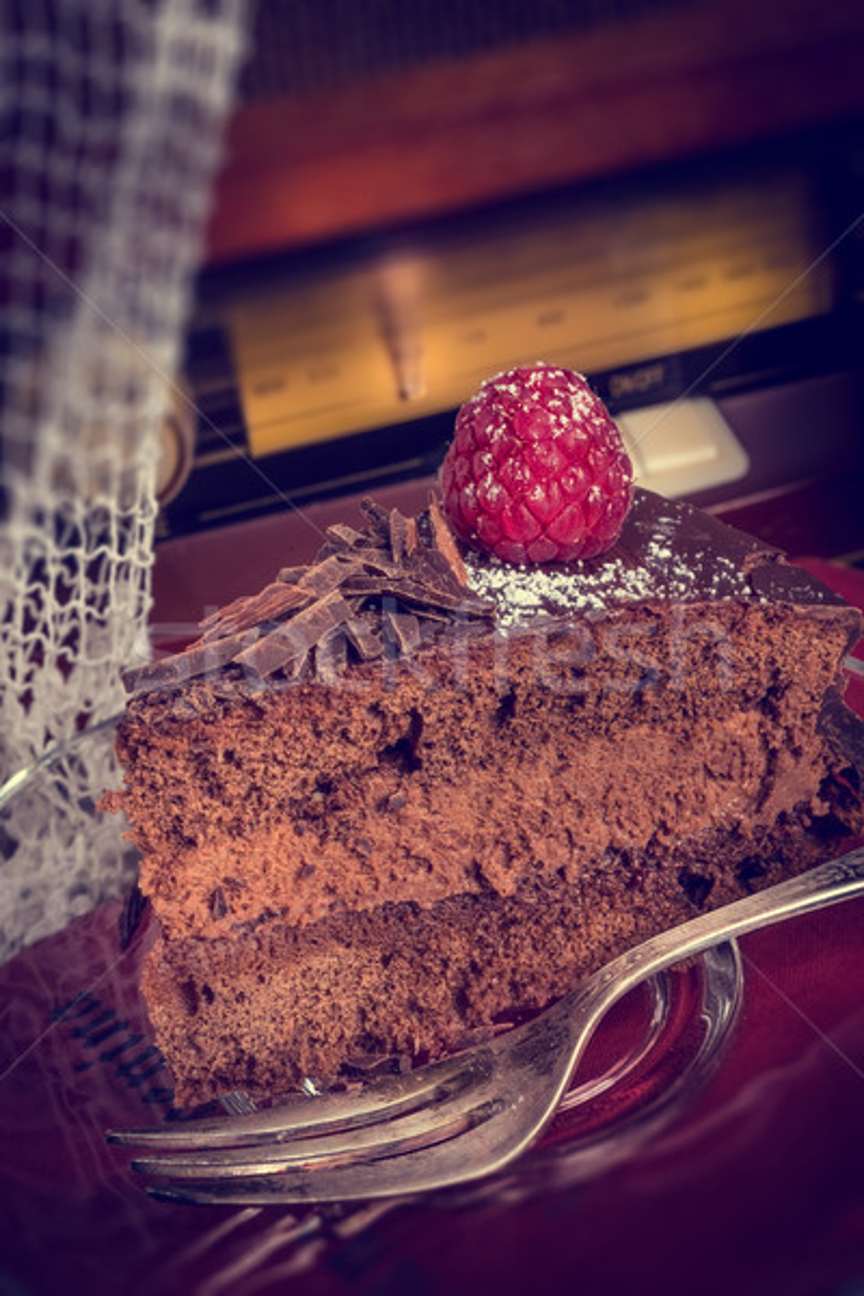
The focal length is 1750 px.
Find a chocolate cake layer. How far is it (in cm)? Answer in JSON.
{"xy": [428, 966], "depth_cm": 21.3}
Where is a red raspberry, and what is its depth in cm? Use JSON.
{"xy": [536, 469], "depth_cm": 19.9}
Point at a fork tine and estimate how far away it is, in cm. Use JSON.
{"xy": [318, 1111], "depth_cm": 18.9}
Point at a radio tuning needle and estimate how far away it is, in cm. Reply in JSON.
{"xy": [400, 325], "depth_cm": 31.2}
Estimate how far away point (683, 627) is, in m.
0.20
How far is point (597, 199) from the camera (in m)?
0.36
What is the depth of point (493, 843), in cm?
21.0
